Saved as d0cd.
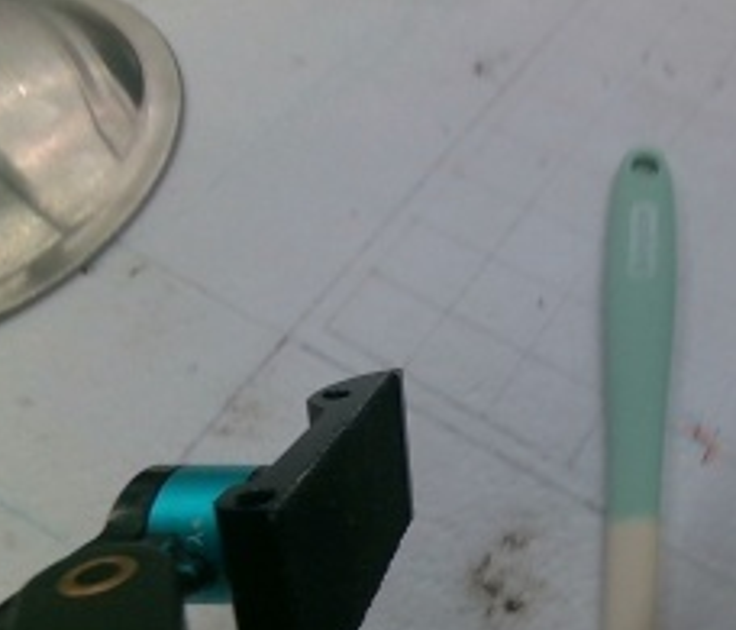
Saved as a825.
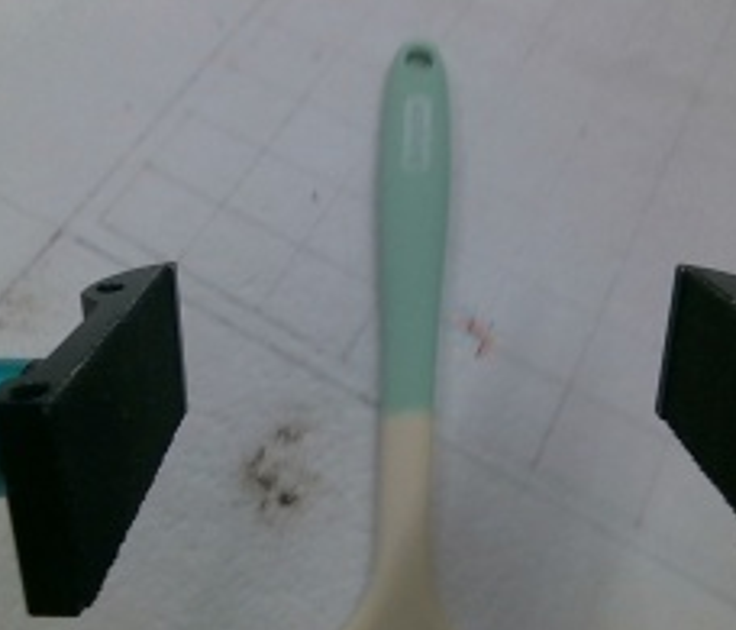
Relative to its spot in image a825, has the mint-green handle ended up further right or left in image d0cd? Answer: right
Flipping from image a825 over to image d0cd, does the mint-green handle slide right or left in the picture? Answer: right
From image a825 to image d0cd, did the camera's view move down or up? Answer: up
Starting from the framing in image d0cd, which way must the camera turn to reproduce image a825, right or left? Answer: right
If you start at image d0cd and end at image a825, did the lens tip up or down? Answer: down
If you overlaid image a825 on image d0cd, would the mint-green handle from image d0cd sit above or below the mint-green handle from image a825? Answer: below
